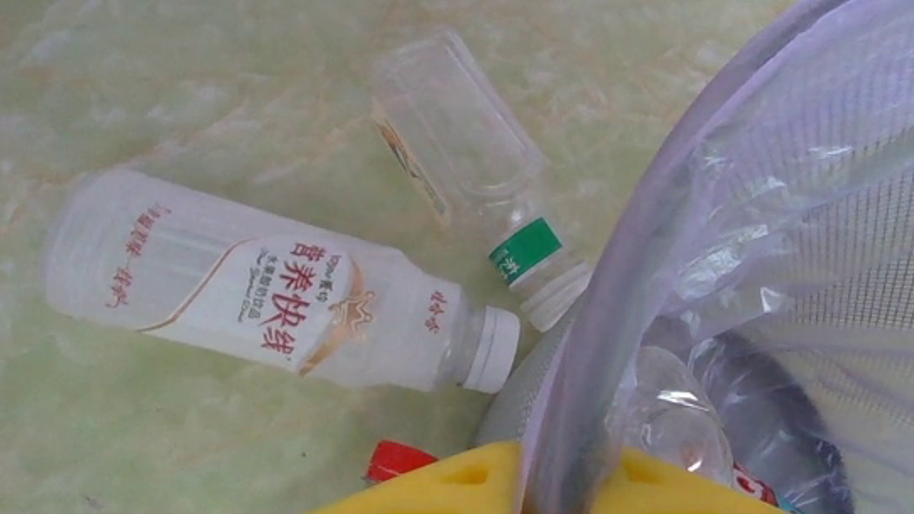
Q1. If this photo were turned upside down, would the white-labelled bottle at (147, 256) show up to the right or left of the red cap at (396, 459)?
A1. right

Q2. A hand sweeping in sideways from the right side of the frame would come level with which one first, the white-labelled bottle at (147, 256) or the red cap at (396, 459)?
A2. the red cap

